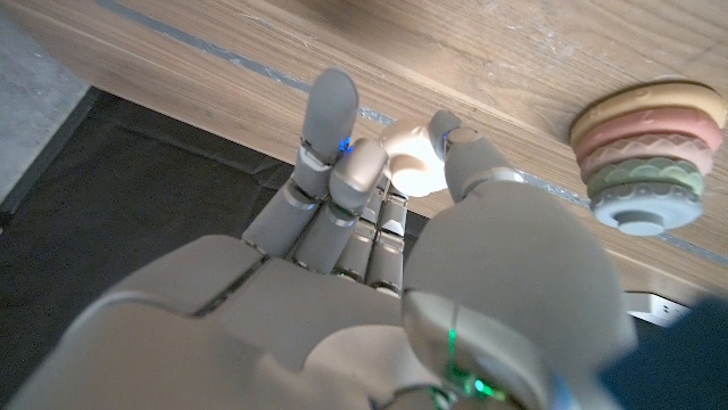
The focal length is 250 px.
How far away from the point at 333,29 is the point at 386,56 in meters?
0.05

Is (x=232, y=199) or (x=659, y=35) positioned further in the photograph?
(x=232, y=199)

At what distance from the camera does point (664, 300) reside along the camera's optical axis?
58.8cm

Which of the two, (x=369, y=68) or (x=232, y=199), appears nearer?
(x=369, y=68)

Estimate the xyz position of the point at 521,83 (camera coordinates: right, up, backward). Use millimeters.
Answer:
(136, 107, -226)

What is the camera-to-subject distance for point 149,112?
50.6cm

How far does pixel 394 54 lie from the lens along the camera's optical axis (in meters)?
0.24

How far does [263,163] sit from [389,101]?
13.28 inches

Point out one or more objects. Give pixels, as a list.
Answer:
- small cream ring (410, 160)

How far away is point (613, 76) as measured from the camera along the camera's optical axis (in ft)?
0.65

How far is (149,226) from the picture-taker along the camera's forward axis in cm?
46.4

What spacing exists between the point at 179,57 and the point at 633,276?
0.88 metres

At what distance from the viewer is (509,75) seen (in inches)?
8.75

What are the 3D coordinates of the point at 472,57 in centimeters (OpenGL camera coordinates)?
(9.0, 12.4, -21.8)

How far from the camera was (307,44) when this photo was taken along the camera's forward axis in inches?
10.14

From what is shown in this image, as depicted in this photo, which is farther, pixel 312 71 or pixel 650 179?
pixel 312 71

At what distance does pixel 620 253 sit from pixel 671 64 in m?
0.40

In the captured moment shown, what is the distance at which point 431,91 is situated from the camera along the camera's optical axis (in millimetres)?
263
